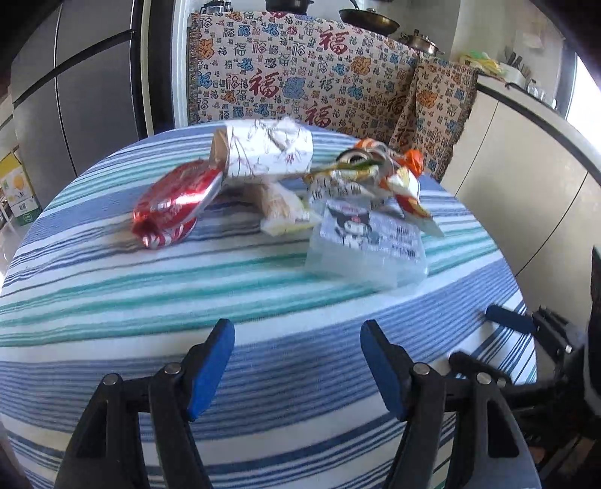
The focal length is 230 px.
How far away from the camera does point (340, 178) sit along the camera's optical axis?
0.179 m

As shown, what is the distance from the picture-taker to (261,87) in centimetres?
68.3

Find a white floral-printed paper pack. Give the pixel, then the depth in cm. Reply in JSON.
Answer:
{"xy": [263, 152], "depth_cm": 14.9}

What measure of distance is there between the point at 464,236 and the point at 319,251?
0.223 metres

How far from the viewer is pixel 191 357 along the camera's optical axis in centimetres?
7.9

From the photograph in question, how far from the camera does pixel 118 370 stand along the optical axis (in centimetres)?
9.5

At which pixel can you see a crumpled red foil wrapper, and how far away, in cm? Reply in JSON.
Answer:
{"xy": [169, 205], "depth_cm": 12.4}

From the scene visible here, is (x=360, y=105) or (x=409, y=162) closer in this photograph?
(x=409, y=162)

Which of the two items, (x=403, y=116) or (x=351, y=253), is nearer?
(x=351, y=253)

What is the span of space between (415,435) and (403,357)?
0.039 meters

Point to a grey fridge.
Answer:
(75,94)

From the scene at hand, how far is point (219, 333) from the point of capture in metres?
0.097

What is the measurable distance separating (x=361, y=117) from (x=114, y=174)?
967mm

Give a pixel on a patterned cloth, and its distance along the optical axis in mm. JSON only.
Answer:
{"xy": [301, 68], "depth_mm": 644}

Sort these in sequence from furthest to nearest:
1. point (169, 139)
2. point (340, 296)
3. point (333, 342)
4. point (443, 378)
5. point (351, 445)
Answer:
point (169, 139), point (340, 296), point (333, 342), point (351, 445), point (443, 378)

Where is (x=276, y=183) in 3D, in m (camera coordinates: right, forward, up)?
(-0.016, 0.174, 0.059)

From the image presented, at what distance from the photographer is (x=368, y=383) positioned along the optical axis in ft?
0.386

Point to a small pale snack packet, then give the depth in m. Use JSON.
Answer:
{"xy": [282, 211], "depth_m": 0.153}

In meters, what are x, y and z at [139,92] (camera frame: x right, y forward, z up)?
(-0.569, 0.518, 0.604)

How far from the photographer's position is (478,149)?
1.853 feet

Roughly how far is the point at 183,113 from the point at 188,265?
83.0cm

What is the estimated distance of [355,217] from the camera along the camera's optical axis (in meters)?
0.167
